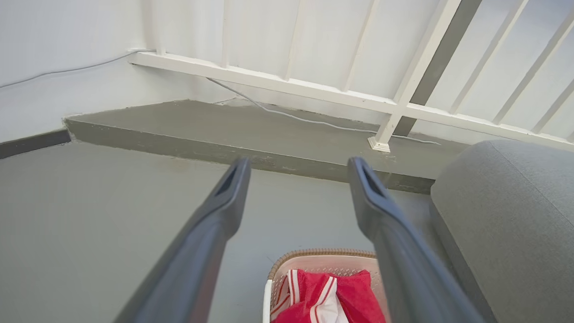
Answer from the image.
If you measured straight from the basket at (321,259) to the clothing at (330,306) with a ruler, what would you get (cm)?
about 8.1 centimetres
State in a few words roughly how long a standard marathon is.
About 42 kilometres
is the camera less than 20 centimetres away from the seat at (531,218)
nope
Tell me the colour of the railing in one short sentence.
The railing is white.
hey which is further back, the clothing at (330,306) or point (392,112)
point (392,112)
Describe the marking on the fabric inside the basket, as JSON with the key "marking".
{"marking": "white stripes"}
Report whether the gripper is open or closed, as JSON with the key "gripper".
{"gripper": "open"}
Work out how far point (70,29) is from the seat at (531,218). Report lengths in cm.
about 108.6 centimetres
